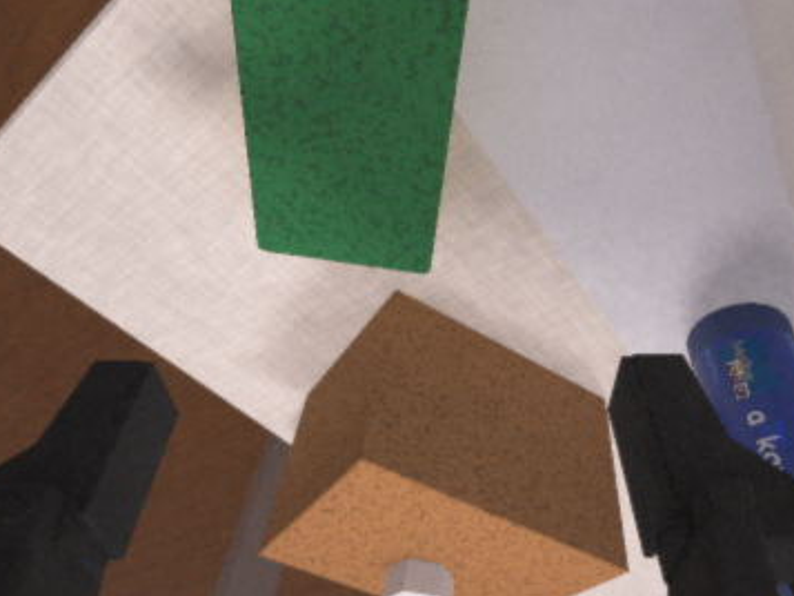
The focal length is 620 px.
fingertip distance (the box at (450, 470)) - 14.2 cm.
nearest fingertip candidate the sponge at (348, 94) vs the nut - The sponge.
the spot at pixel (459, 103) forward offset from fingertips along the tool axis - 14.0 cm.
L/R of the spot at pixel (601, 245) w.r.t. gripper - Right.
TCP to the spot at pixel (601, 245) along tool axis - 13.5 cm.
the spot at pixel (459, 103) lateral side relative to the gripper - Right.
